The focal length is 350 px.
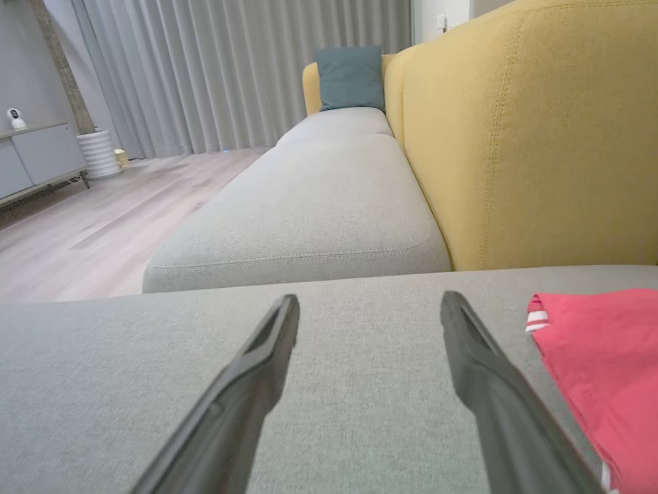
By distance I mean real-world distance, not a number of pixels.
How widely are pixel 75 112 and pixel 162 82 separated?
0.81 meters

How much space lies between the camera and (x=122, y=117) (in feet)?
12.41

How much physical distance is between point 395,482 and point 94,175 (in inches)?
145.34

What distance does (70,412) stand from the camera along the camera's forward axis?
28.8cm

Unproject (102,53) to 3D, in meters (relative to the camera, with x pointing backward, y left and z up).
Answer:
(-3.558, 2.092, 1.791)

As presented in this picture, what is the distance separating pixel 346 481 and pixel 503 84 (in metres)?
0.47

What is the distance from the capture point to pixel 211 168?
10.234 ft

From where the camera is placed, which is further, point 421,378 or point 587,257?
point 587,257

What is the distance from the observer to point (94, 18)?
11.270ft

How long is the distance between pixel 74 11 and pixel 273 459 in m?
4.40

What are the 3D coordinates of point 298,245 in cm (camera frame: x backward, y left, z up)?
(-61.8, 5.1, 0.1)

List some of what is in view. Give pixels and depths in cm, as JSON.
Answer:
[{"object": "small teal pillow", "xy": [350, 77], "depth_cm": 256.3}, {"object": "yellow backrest", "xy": [550, 125], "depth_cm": 42.6}]

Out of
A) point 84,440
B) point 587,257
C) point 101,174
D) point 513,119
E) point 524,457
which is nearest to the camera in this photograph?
point 524,457

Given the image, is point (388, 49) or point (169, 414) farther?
point (388, 49)

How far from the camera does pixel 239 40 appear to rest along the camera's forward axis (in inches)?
134.71

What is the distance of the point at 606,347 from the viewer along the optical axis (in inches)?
7.75

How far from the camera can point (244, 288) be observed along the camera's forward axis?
1.496ft

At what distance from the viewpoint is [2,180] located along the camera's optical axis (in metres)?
2.29
